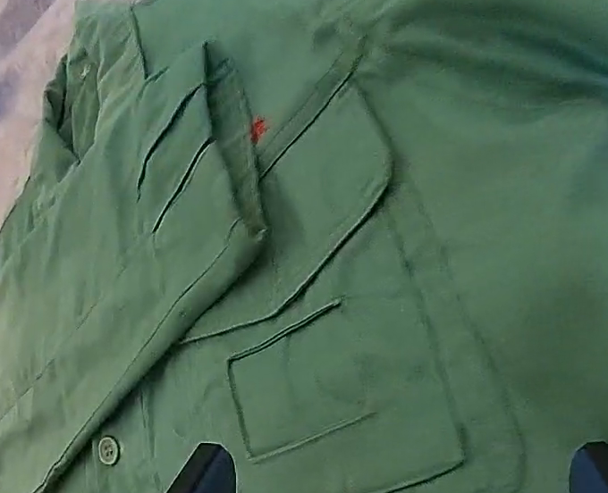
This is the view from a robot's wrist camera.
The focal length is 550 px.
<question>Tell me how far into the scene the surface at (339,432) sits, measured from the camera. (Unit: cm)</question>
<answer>around 15.4cm</answer>
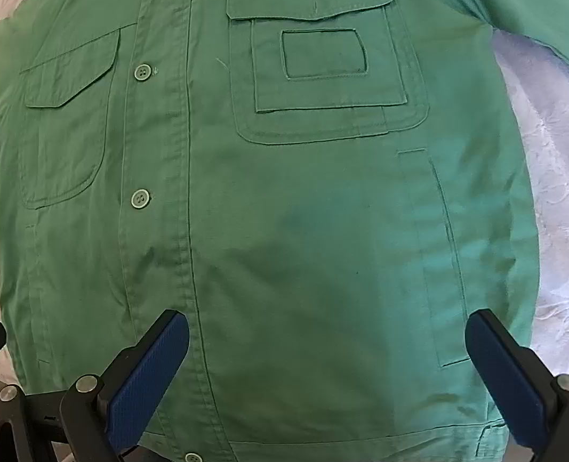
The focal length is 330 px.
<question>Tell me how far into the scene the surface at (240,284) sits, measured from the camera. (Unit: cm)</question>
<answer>around 17.1cm</answer>
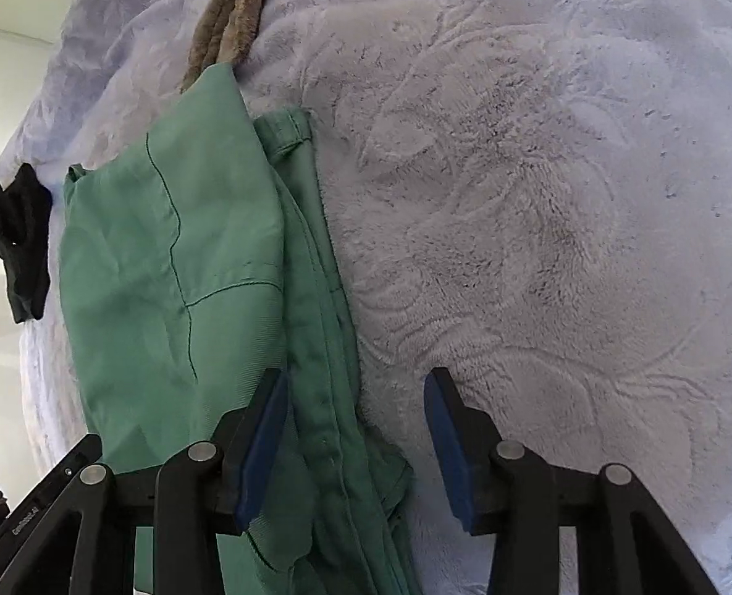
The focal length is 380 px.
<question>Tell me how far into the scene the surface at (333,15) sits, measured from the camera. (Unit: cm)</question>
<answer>around 16.6cm</answer>
